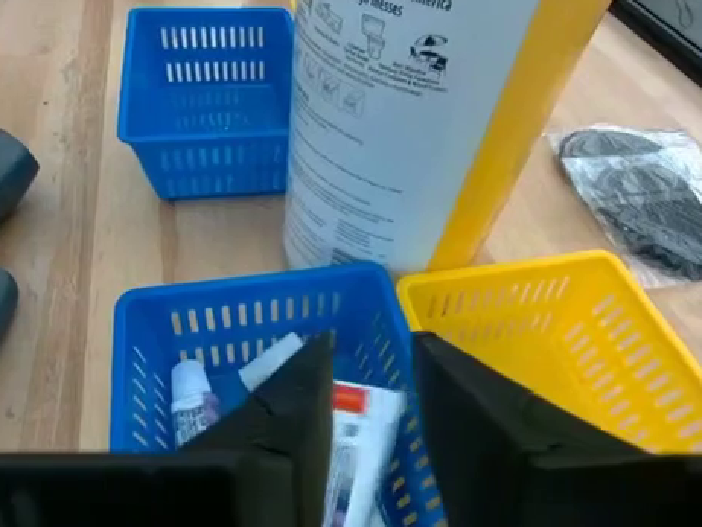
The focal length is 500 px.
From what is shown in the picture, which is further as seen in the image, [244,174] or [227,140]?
[244,174]

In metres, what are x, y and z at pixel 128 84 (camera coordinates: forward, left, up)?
(0.276, 0.128, 0.103)

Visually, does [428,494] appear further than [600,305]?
No

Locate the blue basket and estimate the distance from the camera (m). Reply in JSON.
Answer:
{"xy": [247, 302], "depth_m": 0.209}

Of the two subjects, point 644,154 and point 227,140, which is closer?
point 227,140

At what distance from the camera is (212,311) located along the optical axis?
0.677ft

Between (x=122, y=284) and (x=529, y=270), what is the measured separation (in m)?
0.21

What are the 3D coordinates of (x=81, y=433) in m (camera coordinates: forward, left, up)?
(0.206, 0.117, -0.073)

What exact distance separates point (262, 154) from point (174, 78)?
0.477 ft

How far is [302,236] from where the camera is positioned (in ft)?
0.79

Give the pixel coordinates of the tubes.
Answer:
(271,361)

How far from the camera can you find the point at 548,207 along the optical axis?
1.134 ft

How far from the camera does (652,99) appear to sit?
0.46 m

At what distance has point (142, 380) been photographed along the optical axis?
185mm

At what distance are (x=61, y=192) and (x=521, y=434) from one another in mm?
313

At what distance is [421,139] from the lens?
168 mm

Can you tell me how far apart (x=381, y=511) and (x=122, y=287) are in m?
0.17

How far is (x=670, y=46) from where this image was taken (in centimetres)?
51.6

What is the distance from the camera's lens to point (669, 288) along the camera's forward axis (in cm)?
31.2
